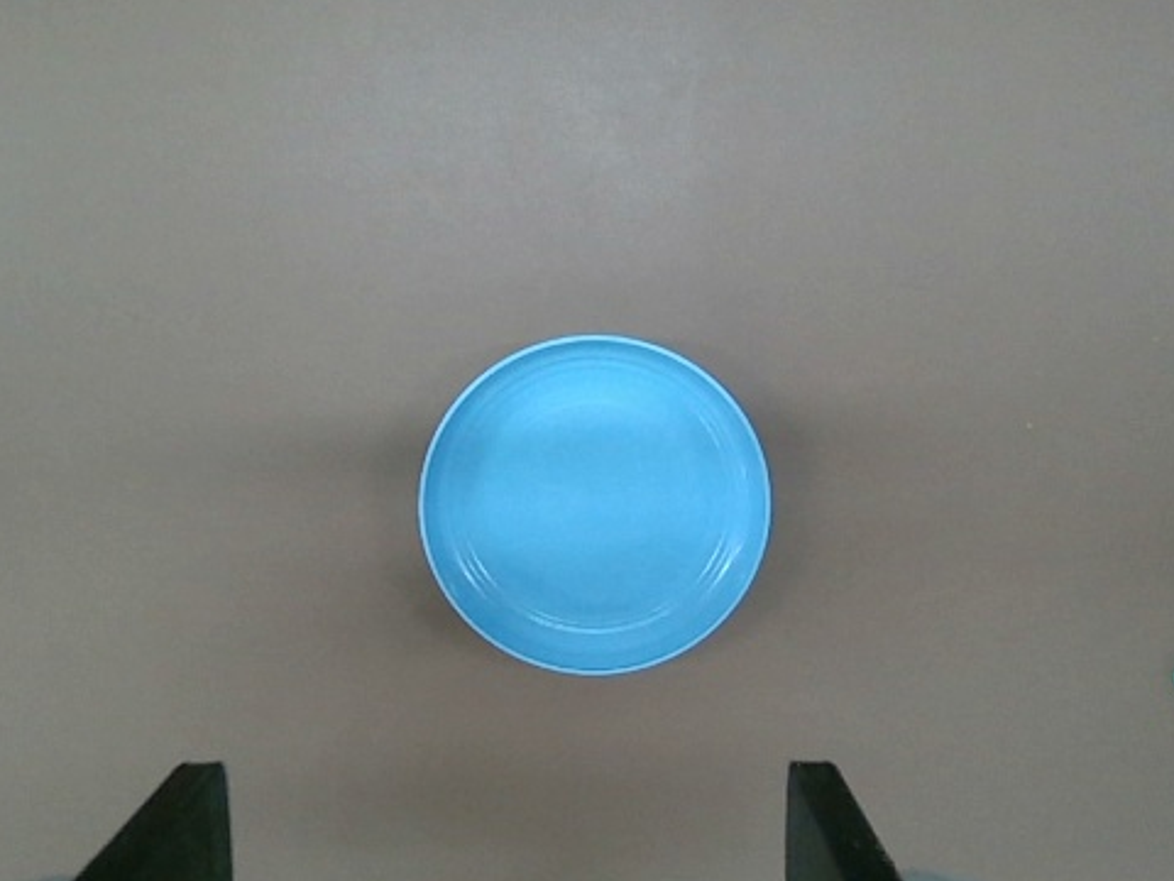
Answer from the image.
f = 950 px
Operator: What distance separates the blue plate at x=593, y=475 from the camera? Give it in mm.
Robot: 549 millimeters
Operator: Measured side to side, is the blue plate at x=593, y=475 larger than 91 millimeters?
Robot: yes
